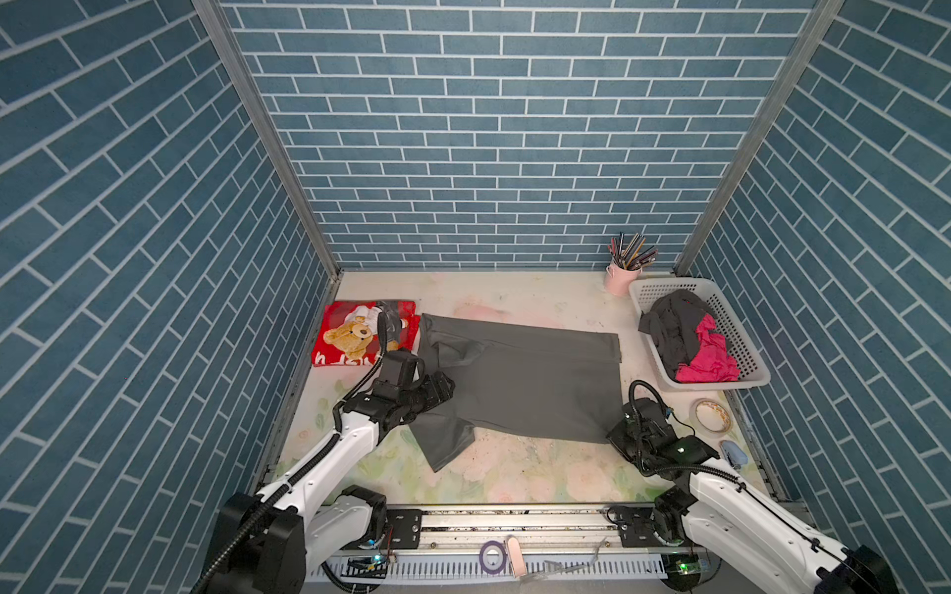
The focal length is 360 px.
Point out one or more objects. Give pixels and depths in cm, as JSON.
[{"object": "purple tape roll", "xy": [492, 542], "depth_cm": 74.2}, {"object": "pink tape piece", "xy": [517, 561], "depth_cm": 69.3}]
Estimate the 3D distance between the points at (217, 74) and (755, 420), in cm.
147.5
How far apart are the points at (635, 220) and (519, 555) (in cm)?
93.4
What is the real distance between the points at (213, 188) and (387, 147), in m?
0.396
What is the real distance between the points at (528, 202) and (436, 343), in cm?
48.7
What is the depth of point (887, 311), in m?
0.614
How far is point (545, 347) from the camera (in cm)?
103.6
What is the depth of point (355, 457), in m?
0.544
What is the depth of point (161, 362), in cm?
61.6
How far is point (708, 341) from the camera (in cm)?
96.5
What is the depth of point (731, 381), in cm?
89.5
